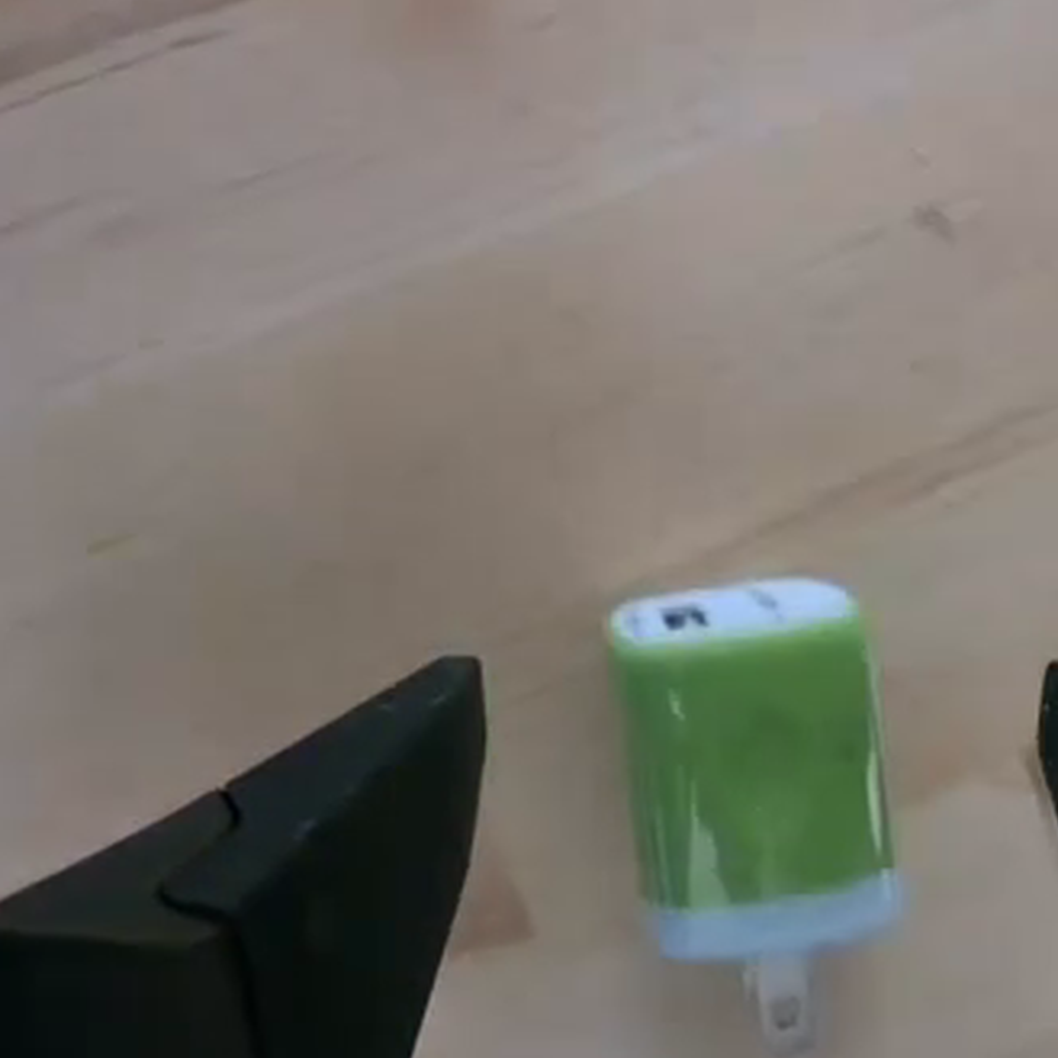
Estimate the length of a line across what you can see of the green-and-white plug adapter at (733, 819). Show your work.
Actual span ≈ 2.7 cm
Endpoints: (636, 832), (885, 800)
Span in the image = √((885 − 636)² + (832 − 800)²) = 251 px
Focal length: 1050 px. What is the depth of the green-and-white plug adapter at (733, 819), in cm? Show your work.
Depth = focal length × actual span ÷ span in the image = 1050 × 2.7 ÷ 251 = 11.3 cm
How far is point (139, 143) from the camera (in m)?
0.113
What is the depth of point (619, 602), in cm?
13.1
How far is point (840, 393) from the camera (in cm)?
13.4
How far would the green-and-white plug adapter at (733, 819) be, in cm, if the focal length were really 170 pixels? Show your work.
Depth = focal length × actual span ÷ span in the image = 170 × 2.7 ÷ 251 = 1.8 cm
